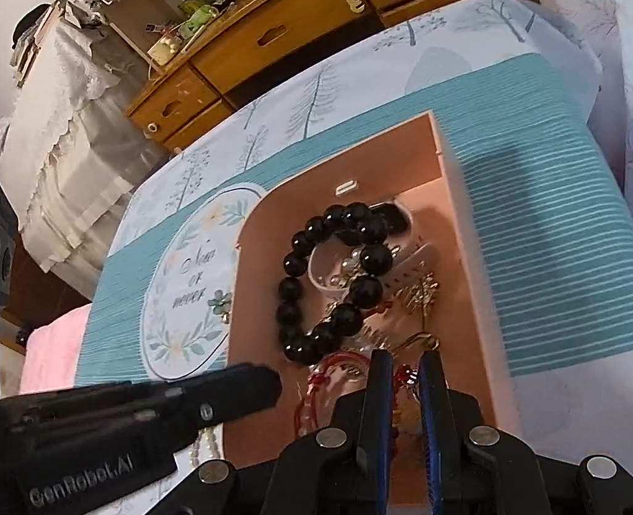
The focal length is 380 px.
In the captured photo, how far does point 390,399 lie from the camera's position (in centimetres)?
9.3

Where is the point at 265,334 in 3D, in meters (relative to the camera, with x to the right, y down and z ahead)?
(-0.031, 0.044, 0.216)

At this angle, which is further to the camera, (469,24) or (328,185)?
(469,24)

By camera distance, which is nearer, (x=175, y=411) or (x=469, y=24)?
(x=175, y=411)

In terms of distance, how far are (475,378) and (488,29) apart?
304 mm

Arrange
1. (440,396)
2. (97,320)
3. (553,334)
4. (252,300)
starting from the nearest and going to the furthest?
(440,396)
(553,334)
(252,300)
(97,320)

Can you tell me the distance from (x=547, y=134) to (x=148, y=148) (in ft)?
4.520

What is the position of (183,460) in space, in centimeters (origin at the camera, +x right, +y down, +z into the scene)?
(-10.7, 14.7, 24.5)

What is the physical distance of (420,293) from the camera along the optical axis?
0.580ft

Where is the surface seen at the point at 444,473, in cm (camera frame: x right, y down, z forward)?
(2.4, 4.5, 6.6)

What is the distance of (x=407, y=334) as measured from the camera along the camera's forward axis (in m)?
0.175

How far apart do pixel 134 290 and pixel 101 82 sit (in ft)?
3.574

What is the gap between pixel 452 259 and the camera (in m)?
0.186

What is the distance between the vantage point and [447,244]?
0.632ft

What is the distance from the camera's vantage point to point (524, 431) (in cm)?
12.5

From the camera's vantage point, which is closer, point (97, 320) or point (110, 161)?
point (97, 320)

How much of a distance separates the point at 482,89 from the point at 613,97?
1.144 ft

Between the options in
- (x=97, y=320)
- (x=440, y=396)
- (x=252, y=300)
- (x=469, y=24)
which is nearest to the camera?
(x=440, y=396)

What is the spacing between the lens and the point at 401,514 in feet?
0.461

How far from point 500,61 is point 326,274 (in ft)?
0.700

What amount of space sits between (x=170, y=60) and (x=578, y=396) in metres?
1.300

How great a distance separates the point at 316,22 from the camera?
784 mm

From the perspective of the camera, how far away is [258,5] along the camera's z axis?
76.4cm
